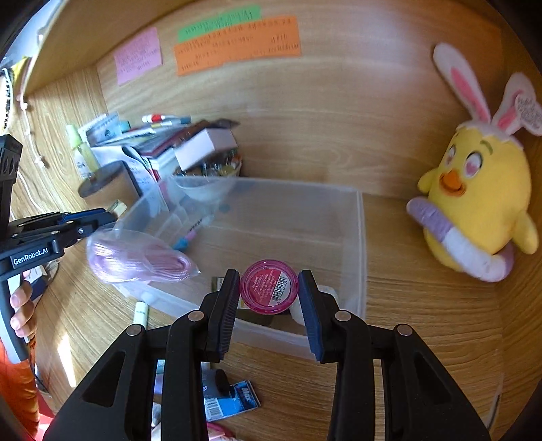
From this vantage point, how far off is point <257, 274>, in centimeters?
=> 12.2 centimeters.
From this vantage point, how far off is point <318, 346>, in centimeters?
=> 6.6 centimeters.
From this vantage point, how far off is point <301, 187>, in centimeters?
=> 21.9 centimeters.
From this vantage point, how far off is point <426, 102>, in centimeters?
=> 18.0 centimeters.
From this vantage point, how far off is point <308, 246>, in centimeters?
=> 24.9 centimeters.
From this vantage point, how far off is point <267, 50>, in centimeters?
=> 21.2 centimeters.
